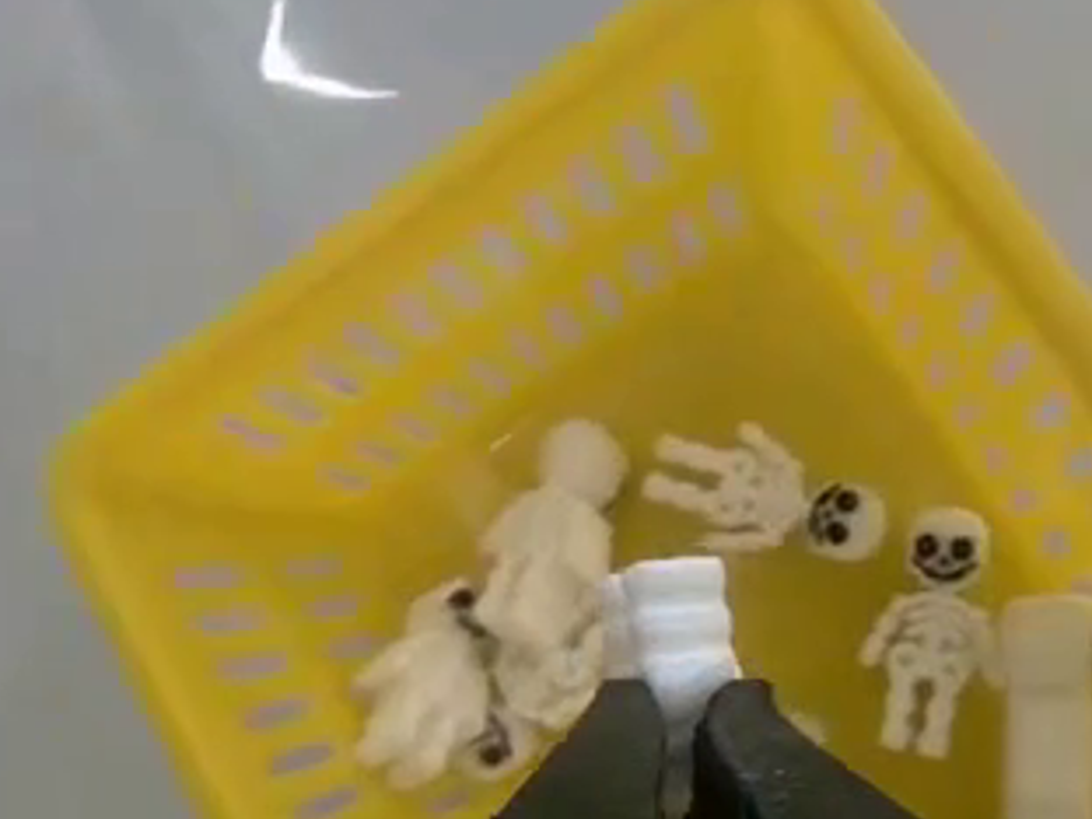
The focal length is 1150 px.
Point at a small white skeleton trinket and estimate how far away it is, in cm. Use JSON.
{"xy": [925, 645], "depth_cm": 15.9}
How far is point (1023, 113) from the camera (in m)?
0.172
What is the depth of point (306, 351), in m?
0.144
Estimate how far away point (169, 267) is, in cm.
20.5
